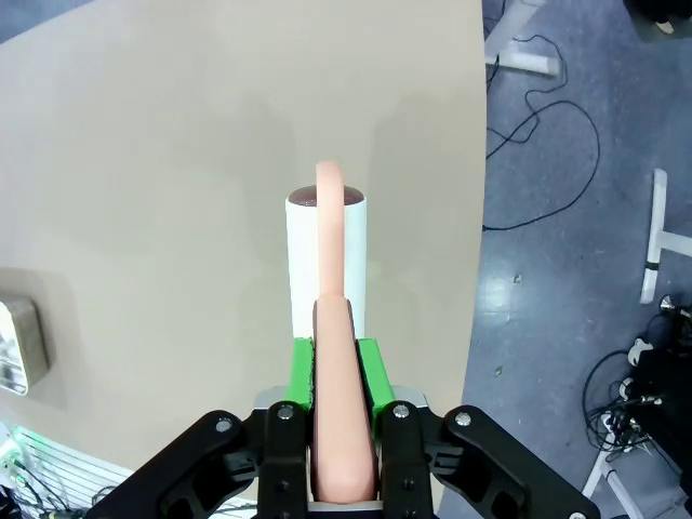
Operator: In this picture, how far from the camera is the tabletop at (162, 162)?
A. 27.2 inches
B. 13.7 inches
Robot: B. 13.7 inches
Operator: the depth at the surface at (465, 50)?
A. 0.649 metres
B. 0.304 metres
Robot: B. 0.304 metres
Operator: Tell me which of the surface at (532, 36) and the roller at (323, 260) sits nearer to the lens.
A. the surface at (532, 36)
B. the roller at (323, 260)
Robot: B. the roller at (323, 260)
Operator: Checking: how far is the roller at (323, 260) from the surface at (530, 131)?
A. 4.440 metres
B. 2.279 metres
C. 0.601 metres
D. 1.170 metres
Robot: D. 1.170 metres
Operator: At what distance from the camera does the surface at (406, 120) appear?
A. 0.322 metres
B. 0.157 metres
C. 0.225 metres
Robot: A. 0.322 metres
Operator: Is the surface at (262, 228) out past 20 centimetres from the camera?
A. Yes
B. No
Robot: A. Yes
